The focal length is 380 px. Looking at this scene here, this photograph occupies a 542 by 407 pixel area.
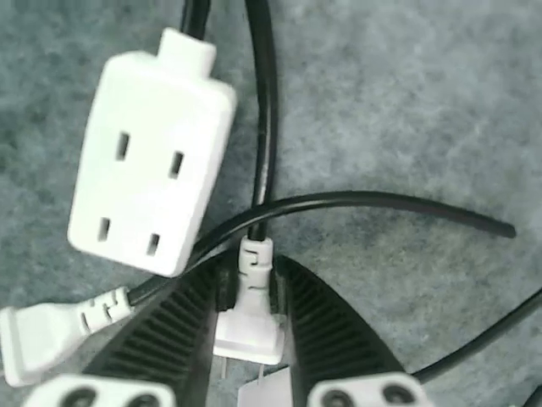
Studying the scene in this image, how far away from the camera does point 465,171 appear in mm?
106

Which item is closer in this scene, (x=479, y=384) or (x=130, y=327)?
(x=130, y=327)

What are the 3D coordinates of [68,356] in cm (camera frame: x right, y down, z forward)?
(-6.9, 5.0, 12.5)

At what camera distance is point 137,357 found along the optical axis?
0.272 feet

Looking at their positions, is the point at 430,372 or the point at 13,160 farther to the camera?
the point at 430,372

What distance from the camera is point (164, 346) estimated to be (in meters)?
0.087

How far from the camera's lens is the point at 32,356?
119 mm

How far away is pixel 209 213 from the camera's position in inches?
4.47

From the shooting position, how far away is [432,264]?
0.118 meters

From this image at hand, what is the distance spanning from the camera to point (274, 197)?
111mm

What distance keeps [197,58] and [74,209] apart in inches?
1.83

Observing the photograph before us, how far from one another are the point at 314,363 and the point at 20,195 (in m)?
0.093

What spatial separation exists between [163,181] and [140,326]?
3.5cm

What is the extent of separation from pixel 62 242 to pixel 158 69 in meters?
0.067

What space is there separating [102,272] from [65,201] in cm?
2.5

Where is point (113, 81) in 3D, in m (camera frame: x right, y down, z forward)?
(-0.035, -0.026, 0.082)

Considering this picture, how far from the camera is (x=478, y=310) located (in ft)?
0.412

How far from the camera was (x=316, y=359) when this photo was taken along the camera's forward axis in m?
0.088

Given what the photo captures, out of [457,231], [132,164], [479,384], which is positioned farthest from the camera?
[479,384]

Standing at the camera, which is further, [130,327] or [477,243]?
[477,243]

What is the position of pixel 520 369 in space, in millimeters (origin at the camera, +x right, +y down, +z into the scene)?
(86, 59, 136)

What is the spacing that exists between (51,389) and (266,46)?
0.084m

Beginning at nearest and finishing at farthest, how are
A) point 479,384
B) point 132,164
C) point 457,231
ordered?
point 132,164, point 457,231, point 479,384
